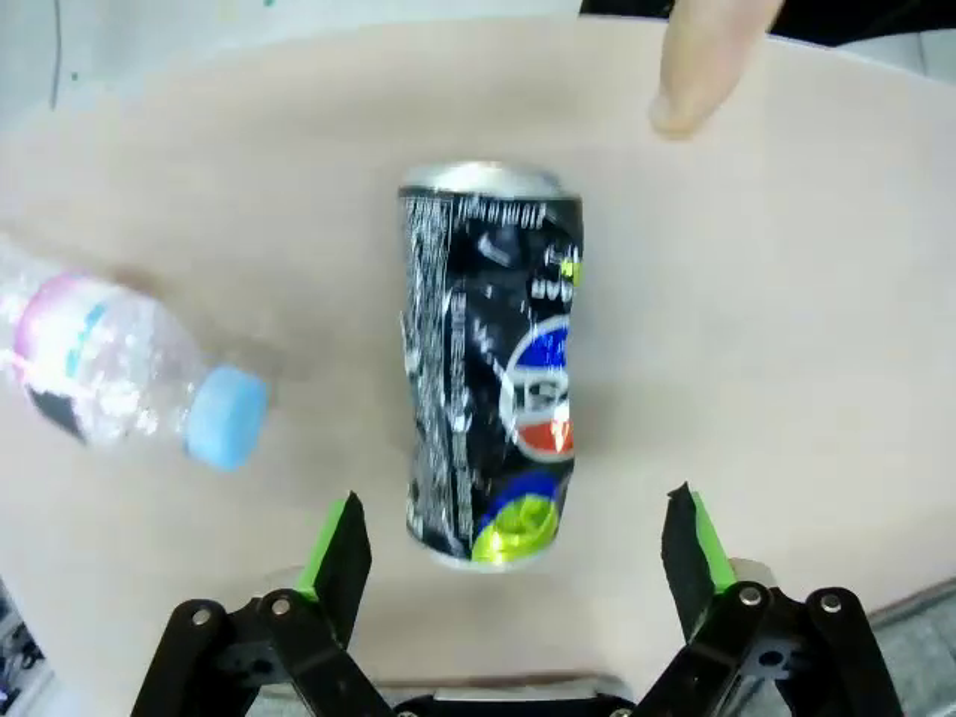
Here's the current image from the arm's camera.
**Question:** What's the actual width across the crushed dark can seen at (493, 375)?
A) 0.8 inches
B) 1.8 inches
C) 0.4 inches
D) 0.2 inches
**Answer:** B) 1.8 inches

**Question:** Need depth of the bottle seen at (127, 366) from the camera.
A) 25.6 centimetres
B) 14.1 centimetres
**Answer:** B) 14.1 centimetres

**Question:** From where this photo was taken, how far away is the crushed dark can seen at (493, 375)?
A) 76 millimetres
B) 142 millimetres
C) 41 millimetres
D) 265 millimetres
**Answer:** B) 142 millimetres

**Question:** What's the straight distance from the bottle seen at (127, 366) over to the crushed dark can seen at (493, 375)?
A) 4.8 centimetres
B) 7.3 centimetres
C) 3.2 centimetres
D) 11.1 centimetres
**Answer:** D) 11.1 centimetres

